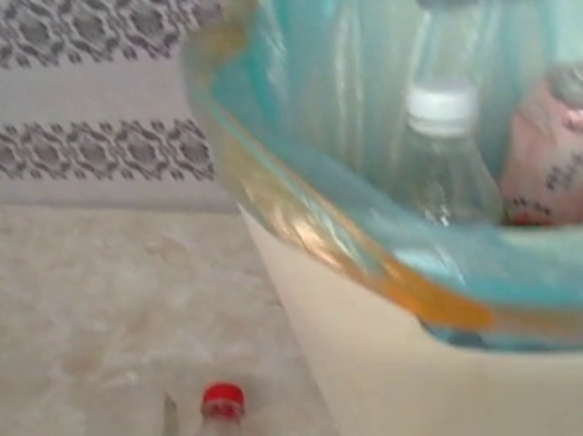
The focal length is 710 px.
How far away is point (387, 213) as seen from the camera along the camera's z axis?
0.191m

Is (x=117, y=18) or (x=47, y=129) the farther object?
(x=47, y=129)

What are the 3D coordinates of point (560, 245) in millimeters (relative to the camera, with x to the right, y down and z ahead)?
(68, 7, 177)

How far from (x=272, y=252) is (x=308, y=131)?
0.381ft

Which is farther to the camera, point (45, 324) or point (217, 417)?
point (45, 324)

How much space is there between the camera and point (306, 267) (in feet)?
0.776

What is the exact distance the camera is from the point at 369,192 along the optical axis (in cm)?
19.6

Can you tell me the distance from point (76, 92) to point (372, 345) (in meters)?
0.526

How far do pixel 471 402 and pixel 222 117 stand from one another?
13.0 cm

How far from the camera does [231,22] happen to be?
0.314 metres

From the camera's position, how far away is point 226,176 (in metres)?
0.224

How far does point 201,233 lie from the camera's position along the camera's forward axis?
70.5 centimetres

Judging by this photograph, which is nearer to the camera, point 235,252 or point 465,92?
point 465,92

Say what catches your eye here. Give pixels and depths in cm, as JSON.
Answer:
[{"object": "bin", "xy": [524, 426], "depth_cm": 24.6}, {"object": "pink can", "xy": [574, 140], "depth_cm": 36.6}, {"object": "white-capped bottle", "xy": [440, 140], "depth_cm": 32.4}]

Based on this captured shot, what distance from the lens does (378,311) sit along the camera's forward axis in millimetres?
229

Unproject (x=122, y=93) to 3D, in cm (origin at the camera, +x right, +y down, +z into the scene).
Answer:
(-15.8, -11.5, 67.2)

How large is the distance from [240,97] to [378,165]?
4.81 inches

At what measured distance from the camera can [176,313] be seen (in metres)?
0.624
